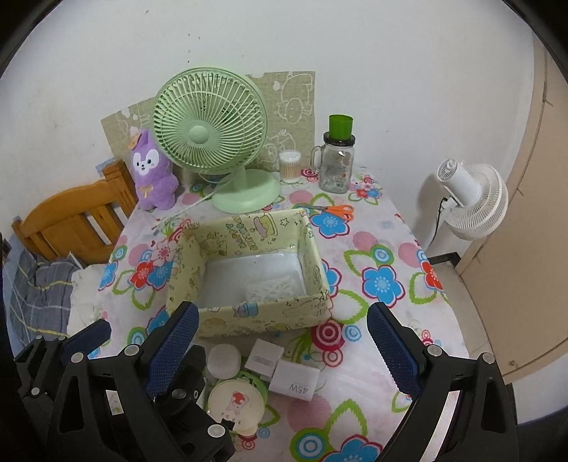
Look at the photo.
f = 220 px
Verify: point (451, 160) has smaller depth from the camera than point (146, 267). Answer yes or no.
No
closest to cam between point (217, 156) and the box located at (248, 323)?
box located at (248, 323)
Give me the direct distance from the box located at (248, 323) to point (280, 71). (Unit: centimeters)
53.8
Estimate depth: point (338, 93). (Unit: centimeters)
46.0
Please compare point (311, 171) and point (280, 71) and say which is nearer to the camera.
point (280, 71)
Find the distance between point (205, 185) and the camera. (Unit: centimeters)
58.8
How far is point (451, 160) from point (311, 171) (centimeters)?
46.2
